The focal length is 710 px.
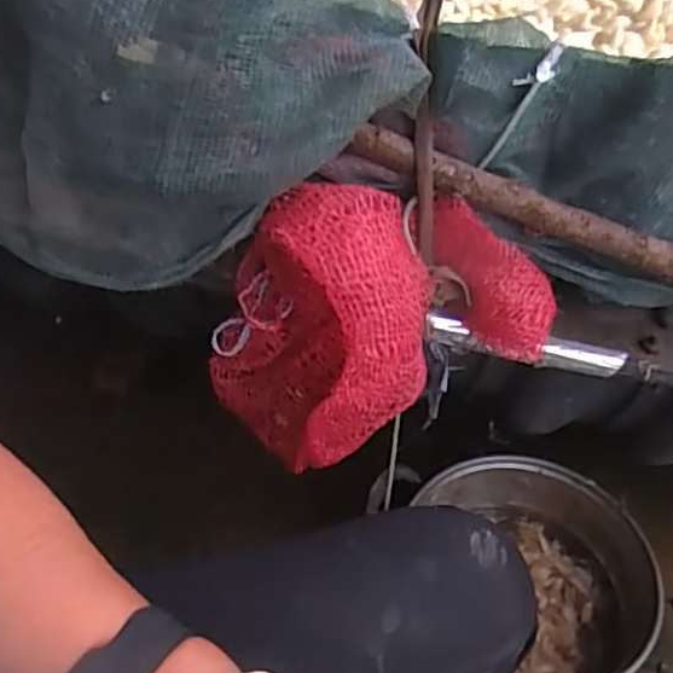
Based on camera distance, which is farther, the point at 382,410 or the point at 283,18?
the point at 382,410

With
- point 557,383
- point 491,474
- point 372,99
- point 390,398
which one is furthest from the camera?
point 491,474

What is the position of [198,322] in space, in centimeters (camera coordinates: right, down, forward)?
(-14.3, -1.4, 75.5)

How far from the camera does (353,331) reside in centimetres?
44.7

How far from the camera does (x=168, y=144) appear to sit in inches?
17.14

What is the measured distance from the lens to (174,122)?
0.430 meters

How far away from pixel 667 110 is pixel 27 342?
2.878 feet

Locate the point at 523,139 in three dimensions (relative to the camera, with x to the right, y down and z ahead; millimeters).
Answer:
(129, -135, 495)

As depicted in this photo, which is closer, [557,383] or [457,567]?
[457,567]

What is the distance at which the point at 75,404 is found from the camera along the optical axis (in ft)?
3.413

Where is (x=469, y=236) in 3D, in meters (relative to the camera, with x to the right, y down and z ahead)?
(0.093, -0.070, 0.500)

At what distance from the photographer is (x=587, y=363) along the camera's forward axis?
52.3 centimetres

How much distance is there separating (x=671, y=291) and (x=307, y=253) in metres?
0.259

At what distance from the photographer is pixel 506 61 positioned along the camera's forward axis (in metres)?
0.480

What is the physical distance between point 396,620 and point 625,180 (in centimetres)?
31.7

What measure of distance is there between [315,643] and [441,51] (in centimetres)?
37.0

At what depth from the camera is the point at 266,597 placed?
1.288 feet

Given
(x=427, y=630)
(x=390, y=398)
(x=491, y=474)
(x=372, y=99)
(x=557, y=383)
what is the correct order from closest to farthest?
(x=427, y=630) < (x=372, y=99) < (x=390, y=398) < (x=557, y=383) < (x=491, y=474)

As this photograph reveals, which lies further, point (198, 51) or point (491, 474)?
point (491, 474)

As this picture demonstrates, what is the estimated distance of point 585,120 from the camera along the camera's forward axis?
1.583ft

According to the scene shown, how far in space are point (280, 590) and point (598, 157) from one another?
341mm

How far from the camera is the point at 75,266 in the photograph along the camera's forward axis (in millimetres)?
505

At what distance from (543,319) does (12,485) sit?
0.346 metres
